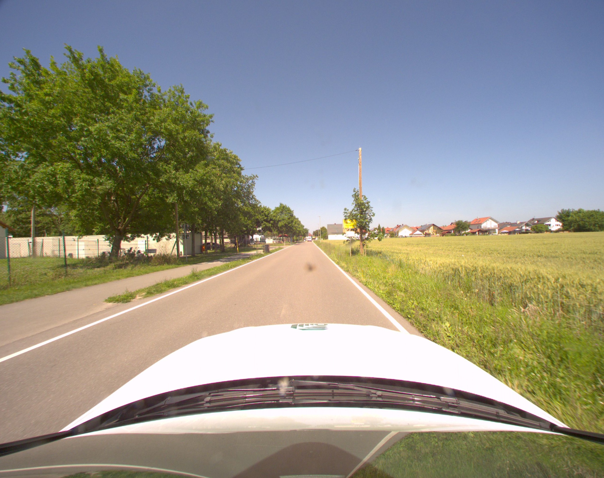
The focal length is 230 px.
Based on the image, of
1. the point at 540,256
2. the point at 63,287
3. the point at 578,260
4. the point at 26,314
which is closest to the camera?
the point at 26,314

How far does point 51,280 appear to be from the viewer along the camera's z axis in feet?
27.2

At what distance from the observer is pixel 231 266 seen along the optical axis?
513 inches

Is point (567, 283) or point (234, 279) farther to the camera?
point (234, 279)

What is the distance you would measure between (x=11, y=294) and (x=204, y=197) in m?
8.54

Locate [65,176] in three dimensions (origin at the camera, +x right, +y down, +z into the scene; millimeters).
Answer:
(-13181, -3286, 12353)

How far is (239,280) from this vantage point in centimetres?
849

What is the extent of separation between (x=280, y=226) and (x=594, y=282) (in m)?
53.6

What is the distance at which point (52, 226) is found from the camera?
144ft

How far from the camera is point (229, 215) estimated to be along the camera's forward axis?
30.6 metres

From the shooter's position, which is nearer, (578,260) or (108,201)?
(578,260)

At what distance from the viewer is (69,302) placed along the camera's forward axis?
587 centimetres

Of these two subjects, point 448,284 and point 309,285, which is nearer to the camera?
point 448,284

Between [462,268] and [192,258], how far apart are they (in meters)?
24.5

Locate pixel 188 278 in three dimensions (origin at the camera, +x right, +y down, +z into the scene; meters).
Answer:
(-4.64, 1.59, 8.92)

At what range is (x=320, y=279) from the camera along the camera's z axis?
8400 mm

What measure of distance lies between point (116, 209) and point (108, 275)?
8.54 m

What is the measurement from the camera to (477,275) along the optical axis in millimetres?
5654

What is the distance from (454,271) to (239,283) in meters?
6.80

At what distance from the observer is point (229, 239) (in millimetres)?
56006

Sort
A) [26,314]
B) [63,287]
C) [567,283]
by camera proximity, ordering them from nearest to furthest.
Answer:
[567,283]
[26,314]
[63,287]

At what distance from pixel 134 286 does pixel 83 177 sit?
744 cm

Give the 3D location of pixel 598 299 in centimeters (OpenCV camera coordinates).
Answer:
(431, 89, 334)
